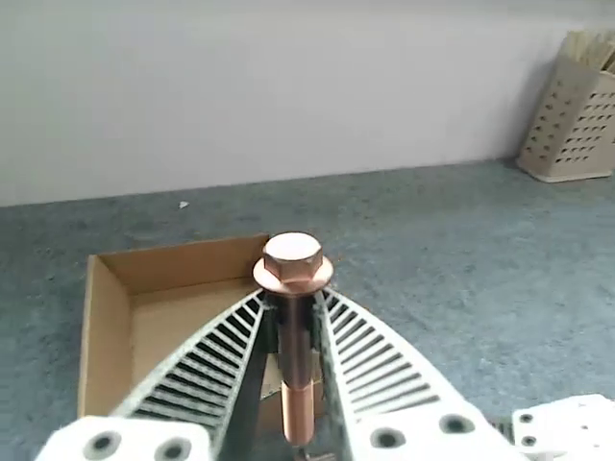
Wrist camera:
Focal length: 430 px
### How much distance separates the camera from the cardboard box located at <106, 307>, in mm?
~319 mm

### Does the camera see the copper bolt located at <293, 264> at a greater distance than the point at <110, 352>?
No

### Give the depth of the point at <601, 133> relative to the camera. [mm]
~584 mm

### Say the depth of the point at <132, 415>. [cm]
~8.1 cm

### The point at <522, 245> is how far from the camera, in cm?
~49.7 cm

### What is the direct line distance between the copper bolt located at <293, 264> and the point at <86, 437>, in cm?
~5.9 cm

